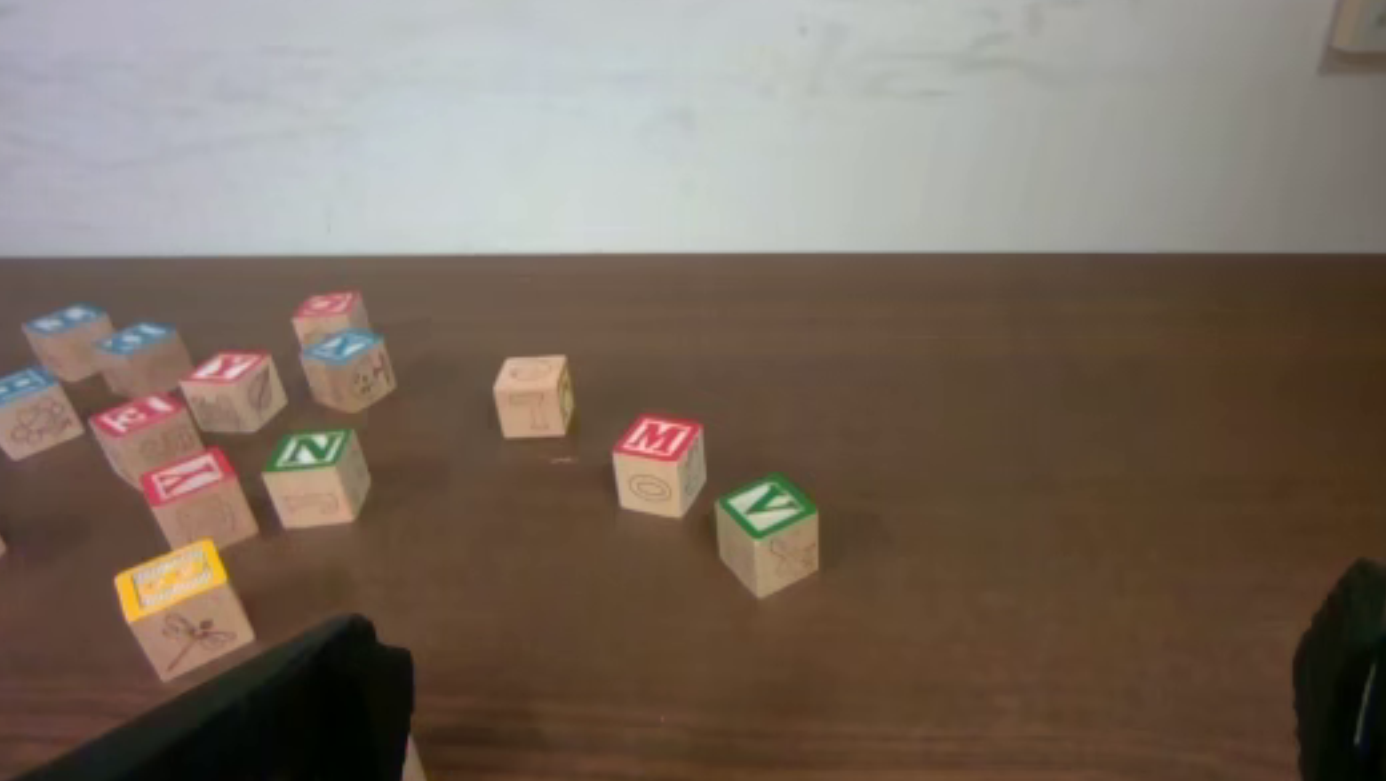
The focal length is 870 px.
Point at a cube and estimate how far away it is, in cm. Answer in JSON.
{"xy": [25, 409], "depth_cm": 41.8}
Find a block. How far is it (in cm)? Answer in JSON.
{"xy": [185, 617], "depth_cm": 30.1}
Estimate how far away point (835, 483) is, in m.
0.398
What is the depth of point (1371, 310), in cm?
54.6
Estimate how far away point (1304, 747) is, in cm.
9.2
